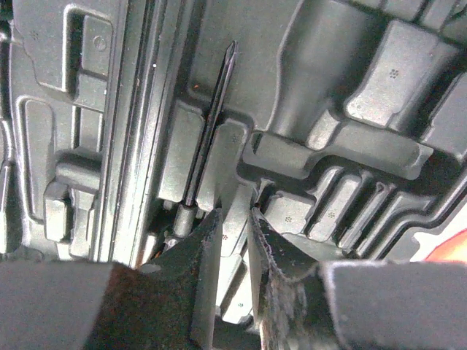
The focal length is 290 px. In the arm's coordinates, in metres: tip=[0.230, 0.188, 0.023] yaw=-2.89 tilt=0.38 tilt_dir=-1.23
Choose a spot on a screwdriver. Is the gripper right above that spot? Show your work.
Screwdriver: at (187, 209)
Going straight down, the gripper lands at: (234, 213)
Offset right in the image ≈ -0.024 m
Offset up in the image ≈ 0.003 m
Image right, in the arm's axes = (cos(yaw), sin(yaw)) = (cos(-2.89), sin(-2.89)) = (-0.969, -0.249)
Image up, in the arm's axes = (-sin(yaw), cos(yaw)) = (0.249, -0.969)
Move = offset right × image right + offset up × image up = -0.024 × (-0.969, -0.249) + 0.003 × (0.249, -0.969) = (0.024, 0.003) m
Target = tip + move = (0.230, 0.188) + (0.024, 0.003) = (0.254, 0.191) m
Distance to move = √(0.024² + 0.003²) = 0.024 m
Lined up (within 0.02 m)? 0.024 ≥ 0.02, so no
